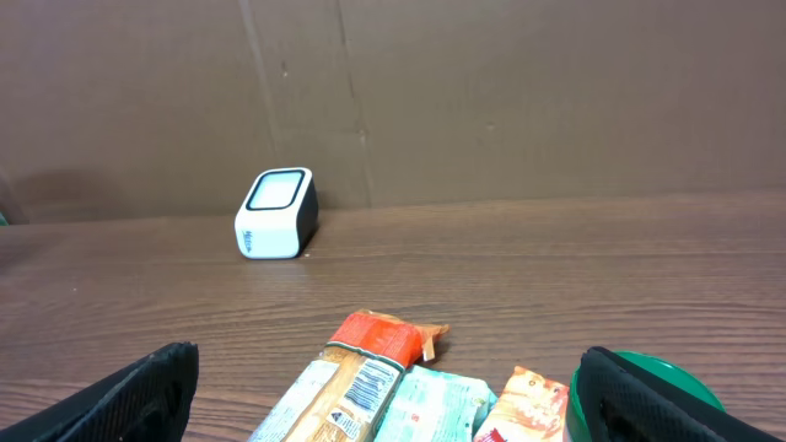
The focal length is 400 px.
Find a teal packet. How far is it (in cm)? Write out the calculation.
Position in the image: (440, 405)
Edges: (391, 402), (481, 421)
Apparent size = √((481 − 391)² + (421 − 402)²) = 92 px
Physical size ≈ 6.3 cm
Distance = focal length × physical size / apparent size = 400 × 6.3 / 92 = 27.4 cm
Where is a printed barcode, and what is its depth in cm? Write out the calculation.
Position in the image: (366, 393)
Edges: (358, 407), (384, 363)
Apparent size = √((384 − 358)² + (407 − 363)²) = 51 px
Physical size ≈ 3.6 cm
Distance = focal length × physical size / apparent size = 400 × 3.6 / 51 = 28.2 cm
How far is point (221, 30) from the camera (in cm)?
58.7
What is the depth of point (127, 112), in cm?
68.3
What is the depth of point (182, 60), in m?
0.62
